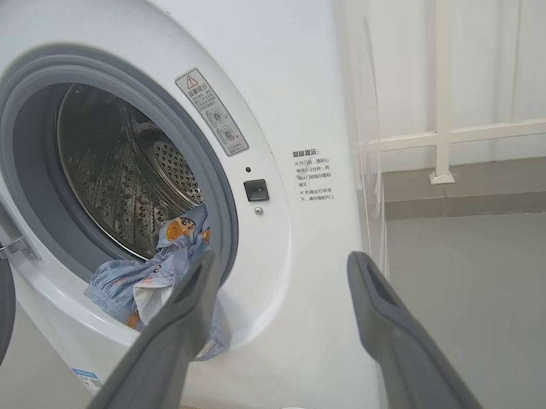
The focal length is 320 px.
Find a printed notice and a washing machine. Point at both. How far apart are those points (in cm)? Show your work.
Printed notice: pixel (191, 82), depth ≈ 28.0 cm
Washing machine: pixel (69, 58), depth ≈ 30.0 cm
Gap across the image ≈ 12.9 cm
Depth gap = 30.0 − 28.0 = 2.0 cm
Distance = √(gap across the image² + depth gap²) = √(12.9² + 2.0²) = 13.1 cm
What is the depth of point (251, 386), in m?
0.46
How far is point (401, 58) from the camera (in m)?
0.97
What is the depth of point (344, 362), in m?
0.38
